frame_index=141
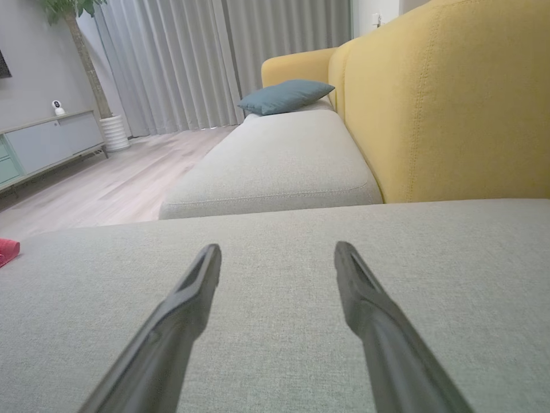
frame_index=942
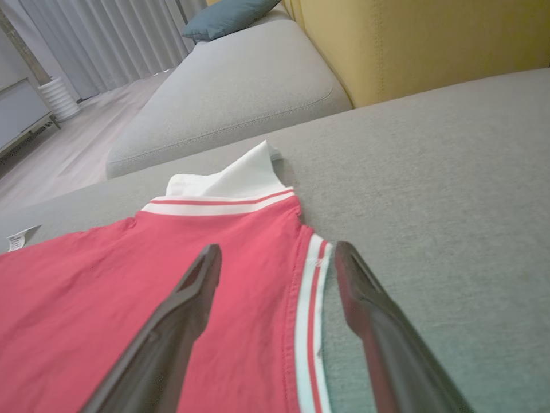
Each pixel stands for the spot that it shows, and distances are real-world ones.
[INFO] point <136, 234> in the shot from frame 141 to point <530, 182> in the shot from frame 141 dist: 725 millimeters
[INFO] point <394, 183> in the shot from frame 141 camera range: 622 millimeters
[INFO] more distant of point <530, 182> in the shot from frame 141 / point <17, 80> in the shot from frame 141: point <17, 80> in the shot from frame 141
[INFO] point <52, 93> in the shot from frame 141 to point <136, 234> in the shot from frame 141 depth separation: 2326 millimeters
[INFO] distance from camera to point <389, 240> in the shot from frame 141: 351 millimeters
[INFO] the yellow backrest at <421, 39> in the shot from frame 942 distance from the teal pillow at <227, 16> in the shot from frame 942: 1303 millimeters
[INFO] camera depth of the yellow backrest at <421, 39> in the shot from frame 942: 432 millimeters
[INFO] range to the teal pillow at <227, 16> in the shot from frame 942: 1445 millimeters
